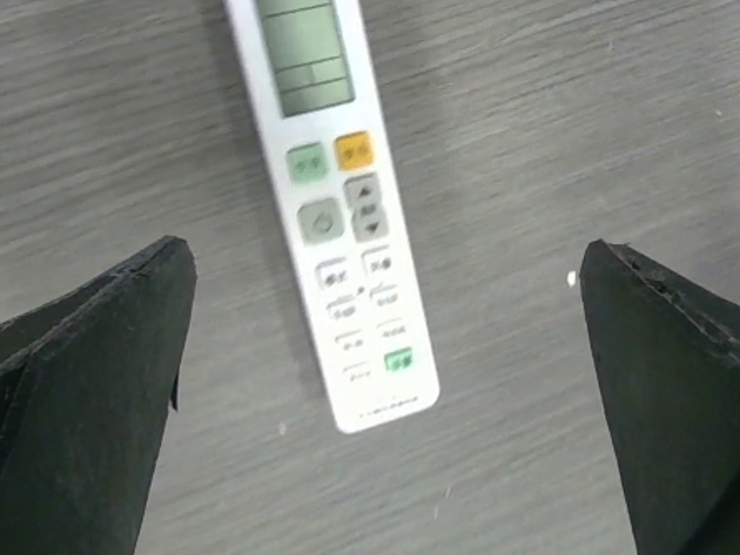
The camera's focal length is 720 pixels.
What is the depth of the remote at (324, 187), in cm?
21.1
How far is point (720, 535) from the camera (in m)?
0.09
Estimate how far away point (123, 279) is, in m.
0.12
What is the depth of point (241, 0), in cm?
19.4
